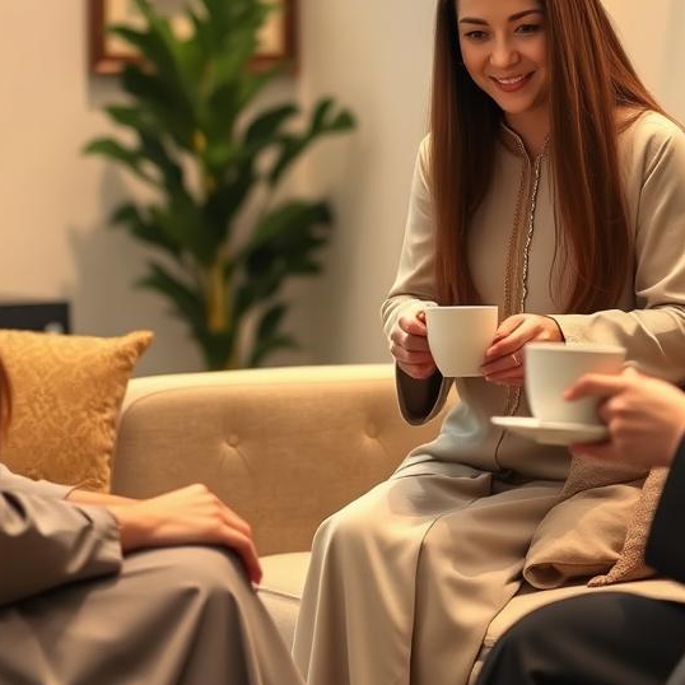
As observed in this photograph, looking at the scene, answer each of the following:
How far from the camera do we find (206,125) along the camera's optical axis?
587 centimetres

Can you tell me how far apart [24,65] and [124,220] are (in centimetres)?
55

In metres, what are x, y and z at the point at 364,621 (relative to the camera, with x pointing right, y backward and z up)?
(0.03, -2.95, -0.40)

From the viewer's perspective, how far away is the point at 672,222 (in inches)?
121

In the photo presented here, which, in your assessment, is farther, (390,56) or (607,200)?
(390,56)

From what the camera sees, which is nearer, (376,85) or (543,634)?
(543,634)

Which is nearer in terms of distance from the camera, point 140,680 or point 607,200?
point 140,680

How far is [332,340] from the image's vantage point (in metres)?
6.23

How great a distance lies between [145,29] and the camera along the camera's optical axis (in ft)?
20.1

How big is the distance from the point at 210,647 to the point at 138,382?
1.50 m

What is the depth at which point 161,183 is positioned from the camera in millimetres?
6012

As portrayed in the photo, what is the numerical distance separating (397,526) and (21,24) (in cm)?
343

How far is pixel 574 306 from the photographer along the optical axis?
3135 millimetres

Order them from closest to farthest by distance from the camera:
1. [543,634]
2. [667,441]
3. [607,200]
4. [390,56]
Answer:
[667,441] → [543,634] → [607,200] → [390,56]

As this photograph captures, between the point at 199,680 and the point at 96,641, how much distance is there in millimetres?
127

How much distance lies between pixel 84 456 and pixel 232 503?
0.97ft

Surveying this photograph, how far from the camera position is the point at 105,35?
6.06 m

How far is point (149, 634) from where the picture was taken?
2.30m

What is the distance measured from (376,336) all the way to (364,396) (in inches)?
80.4

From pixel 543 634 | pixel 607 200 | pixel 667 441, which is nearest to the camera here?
pixel 667 441

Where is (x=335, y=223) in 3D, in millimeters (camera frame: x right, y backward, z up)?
(-21, -6153, 356)

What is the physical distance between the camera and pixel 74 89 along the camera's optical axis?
611 centimetres

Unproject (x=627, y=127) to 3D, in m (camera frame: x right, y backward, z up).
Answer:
(0.43, -3.12, 0.33)
